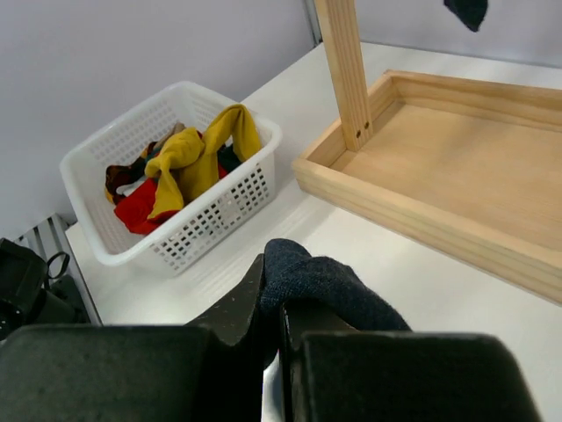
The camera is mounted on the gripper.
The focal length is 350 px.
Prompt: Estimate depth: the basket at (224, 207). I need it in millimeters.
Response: approx. 430 mm

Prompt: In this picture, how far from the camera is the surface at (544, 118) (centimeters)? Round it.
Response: approx. 42 cm

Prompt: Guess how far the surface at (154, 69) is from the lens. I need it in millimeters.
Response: approx. 676 mm

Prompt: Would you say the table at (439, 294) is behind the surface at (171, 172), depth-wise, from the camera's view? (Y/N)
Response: N

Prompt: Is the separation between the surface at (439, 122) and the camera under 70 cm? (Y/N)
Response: Y

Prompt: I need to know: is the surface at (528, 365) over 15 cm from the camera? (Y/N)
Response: Y

